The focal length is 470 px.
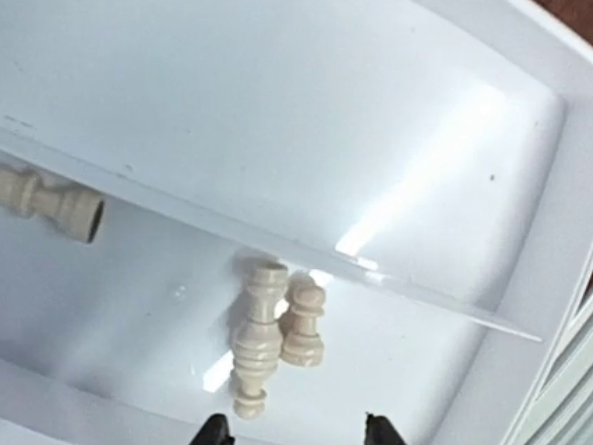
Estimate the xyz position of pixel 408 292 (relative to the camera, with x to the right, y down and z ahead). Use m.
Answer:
(0.039, 0.025, 0.162)

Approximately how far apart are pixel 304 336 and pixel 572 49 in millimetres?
138

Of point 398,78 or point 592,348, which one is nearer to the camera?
point 398,78

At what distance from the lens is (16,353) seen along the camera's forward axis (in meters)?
0.145

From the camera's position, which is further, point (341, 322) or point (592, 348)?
point (592, 348)

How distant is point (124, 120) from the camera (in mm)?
141

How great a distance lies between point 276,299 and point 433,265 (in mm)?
63

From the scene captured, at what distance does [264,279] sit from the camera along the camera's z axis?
0.155m

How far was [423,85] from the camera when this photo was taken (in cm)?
16.2

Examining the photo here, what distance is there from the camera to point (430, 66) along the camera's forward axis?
162 millimetres

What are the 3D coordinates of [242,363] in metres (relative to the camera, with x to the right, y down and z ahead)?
(-0.019, 0.049, 0.158)

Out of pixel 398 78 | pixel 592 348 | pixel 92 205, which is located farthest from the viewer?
pixel 592 348

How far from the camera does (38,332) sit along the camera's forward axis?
146 mm

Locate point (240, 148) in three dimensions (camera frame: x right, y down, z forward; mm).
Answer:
(-18, -24, 151)

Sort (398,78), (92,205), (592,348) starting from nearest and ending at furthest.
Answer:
1. (92,205)
2. (398,78)
3. (592,348)

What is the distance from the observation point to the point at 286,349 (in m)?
0.161

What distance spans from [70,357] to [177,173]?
3.03 inches

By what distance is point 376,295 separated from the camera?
172mm

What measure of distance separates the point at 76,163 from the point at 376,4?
0.381 ft

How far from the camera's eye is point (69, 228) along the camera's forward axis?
0.439ft

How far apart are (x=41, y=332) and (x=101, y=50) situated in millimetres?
99

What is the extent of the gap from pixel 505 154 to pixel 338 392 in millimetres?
116

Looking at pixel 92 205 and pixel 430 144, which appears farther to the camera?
pixel 430 144
